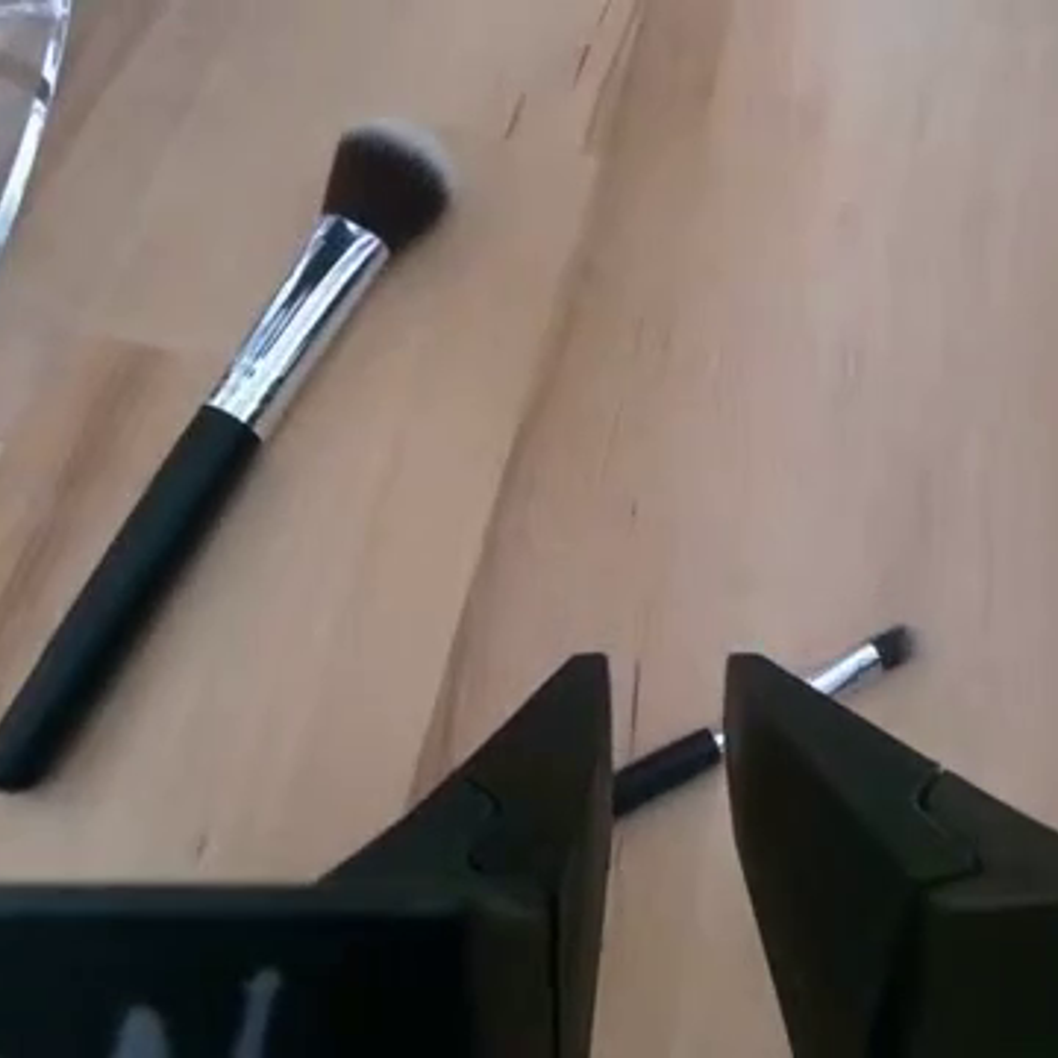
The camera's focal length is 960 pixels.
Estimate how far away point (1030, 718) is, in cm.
15.0
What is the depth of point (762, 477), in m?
0.17
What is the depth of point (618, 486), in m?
0.17
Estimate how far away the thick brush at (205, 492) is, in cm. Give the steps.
Physical size ≈ 13.3 cm
Opposite edges: (33, 785), (409, 147)
Size in the image = √((409 - 33)² + (785 - 147)²) = 741 px
Depth = focal length · physical size / size in the image = 960 · 13.3 / 741 = 17.2 cm
